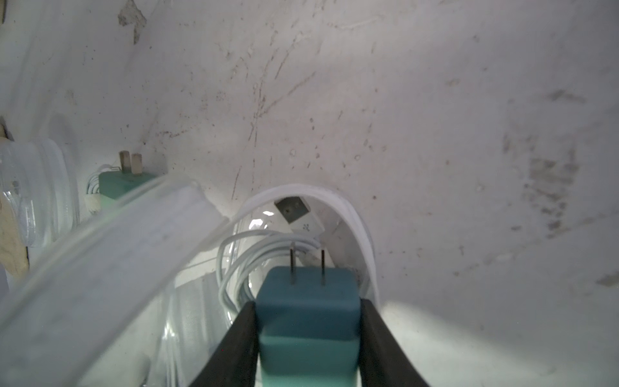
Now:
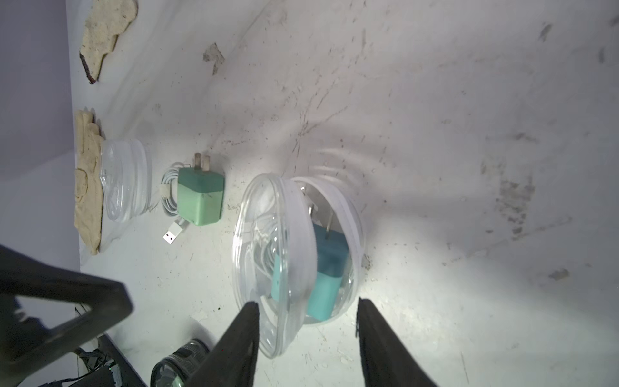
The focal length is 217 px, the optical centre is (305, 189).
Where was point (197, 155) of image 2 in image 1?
[124, 154]
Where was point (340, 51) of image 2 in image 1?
out of view
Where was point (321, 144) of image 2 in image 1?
[285, 128]
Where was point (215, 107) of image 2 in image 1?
[143, 88]
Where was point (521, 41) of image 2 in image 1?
out of view
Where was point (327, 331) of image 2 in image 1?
hidden
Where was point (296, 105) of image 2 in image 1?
[247, 77]
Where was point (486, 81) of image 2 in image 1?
[508, 18]
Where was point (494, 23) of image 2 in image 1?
out of view
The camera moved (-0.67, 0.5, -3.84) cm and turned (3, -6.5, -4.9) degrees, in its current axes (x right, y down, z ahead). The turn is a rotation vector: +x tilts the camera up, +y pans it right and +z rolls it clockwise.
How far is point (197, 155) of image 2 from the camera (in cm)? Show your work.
Match in image 1: (124, 154)
Lens distortion: small
Without the rotation = (124, 154) rotated by (-3, 6.5, 4.9) degrees = (166, 155)
Disparity in x = 166 - 197 = -31 px
Pixels from centre = 166 - 305 = -139 px
Depth = (focal length * move right - pixels from centre * move ahead) / disparity = (217 * (-0.67) - (-139) * (-3.84)) / (-31) = (-145.39 - 533.76) / (-31) = -679.15 / (-31) = 21.9 cm
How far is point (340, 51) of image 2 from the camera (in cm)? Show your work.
Match in image 1: out of view, so can't triangulate
Estimated depth ~ 14.6 cm
